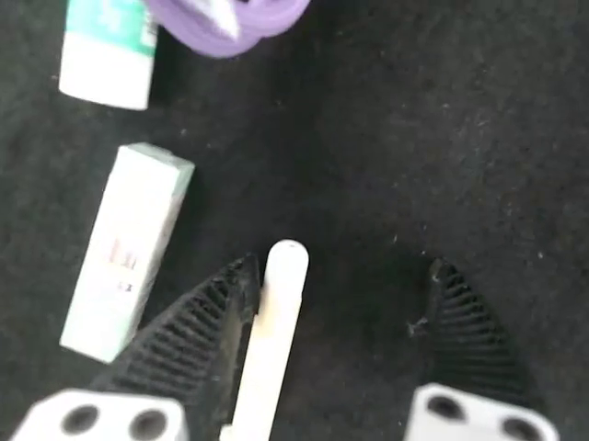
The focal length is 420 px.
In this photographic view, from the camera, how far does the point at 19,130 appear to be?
0.120 m

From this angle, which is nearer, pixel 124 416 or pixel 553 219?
pixel 124 416

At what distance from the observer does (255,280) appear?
0.122 m

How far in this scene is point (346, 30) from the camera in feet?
0.356

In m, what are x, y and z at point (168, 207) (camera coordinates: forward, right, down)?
(0.108, -0.031, -0.002)

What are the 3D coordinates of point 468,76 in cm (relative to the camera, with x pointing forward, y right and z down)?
(10.9, 4.7, -3.6)

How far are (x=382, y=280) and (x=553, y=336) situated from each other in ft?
0.178

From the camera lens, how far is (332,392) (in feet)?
0.447

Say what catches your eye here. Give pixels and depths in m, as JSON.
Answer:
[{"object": "white pen", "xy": [276, 321], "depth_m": 0.126}]

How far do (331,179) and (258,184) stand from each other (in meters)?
0.021

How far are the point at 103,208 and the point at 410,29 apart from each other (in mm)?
91

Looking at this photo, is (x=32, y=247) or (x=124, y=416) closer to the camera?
(x=124, y=416)

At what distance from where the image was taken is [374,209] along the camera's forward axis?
120mm

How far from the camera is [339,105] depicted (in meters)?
0.113

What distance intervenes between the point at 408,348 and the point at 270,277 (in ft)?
0.160

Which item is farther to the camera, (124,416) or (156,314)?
(156,314)

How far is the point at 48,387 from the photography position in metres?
0.143

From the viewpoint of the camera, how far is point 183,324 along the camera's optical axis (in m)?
0.100
